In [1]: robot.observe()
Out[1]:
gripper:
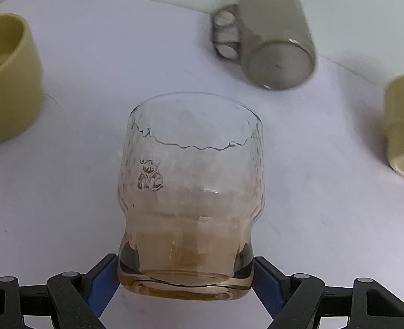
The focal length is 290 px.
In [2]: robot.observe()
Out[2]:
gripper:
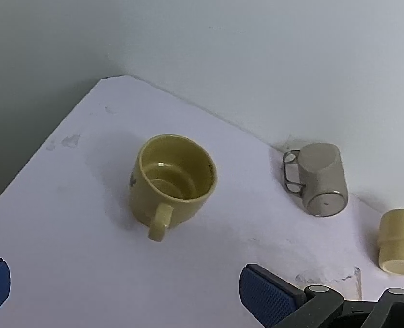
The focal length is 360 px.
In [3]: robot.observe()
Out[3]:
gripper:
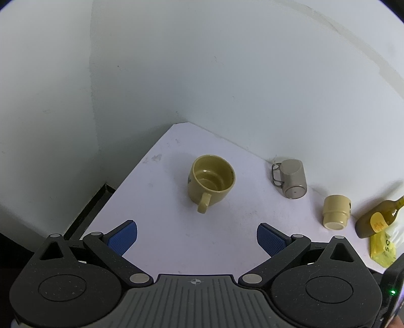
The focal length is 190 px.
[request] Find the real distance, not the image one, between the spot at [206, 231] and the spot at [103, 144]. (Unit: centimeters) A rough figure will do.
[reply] Around 68 cm.
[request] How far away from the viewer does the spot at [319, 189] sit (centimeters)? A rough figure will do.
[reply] Around 50 cm.
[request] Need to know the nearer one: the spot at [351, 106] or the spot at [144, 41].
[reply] The spot at [351, 106].
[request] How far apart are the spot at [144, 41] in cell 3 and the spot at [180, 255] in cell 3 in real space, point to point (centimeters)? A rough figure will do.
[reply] Around 52 cm.
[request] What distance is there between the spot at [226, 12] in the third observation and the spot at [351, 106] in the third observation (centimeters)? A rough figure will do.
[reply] Around 35 cm.
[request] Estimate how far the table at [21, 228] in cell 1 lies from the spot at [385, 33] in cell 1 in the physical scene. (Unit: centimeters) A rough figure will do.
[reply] Around 38 cm.
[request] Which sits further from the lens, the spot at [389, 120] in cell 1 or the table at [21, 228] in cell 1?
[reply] The spot at [389, 120] in cell 1.
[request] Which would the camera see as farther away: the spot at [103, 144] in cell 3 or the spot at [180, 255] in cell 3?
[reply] The spot at [103, 144] in cell 3.
